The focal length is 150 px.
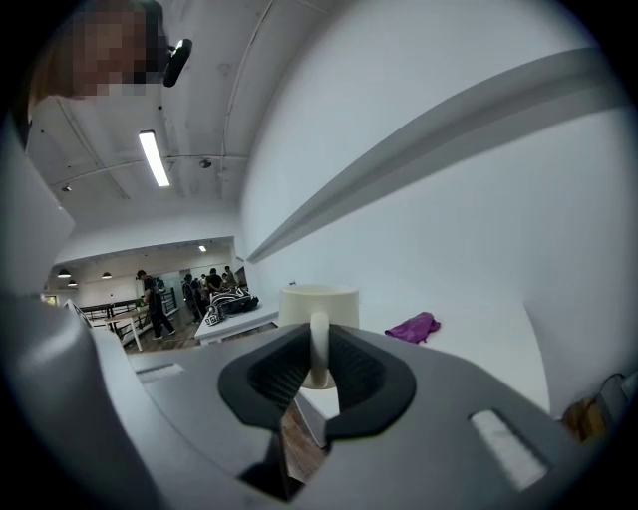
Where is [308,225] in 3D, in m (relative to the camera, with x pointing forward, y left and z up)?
(1.244, 0.113, 0.220)

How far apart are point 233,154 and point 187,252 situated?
3543 mm

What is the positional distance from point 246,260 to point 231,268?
1.467 meters

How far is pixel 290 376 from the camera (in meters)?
0.077

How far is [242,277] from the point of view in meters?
3.878

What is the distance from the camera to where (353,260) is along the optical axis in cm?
89.2

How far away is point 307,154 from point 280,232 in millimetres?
891

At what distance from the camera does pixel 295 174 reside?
40.06 inches

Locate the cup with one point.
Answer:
[320, 303]

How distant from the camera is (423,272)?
0.569m

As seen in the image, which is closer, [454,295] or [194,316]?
[454,295]

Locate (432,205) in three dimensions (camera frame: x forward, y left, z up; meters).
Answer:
(0.505, -0.437, 0.183)

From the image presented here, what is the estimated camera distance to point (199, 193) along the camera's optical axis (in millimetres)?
2833

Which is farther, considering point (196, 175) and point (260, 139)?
point (196, 175)

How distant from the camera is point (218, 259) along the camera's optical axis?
418.6 centimetres

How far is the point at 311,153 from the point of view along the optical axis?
0.840 meters

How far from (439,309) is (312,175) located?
0.950 m

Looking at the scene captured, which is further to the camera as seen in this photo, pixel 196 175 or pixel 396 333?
pixel 196 175
